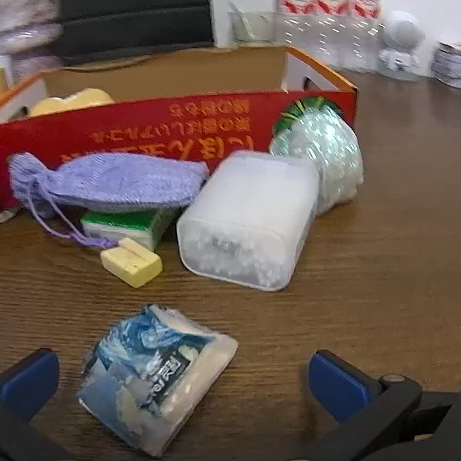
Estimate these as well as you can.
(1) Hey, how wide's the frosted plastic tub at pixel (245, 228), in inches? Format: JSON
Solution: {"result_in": 2.5}
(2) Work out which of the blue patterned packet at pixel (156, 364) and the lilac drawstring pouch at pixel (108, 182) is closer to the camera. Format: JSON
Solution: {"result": "blue patterned packet"}
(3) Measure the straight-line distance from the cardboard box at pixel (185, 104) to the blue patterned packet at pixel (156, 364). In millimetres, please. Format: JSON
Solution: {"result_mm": 203}
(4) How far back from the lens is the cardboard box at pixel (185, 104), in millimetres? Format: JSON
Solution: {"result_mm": 284}
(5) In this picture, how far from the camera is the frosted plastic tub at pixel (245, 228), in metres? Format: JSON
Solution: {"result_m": 0.200}
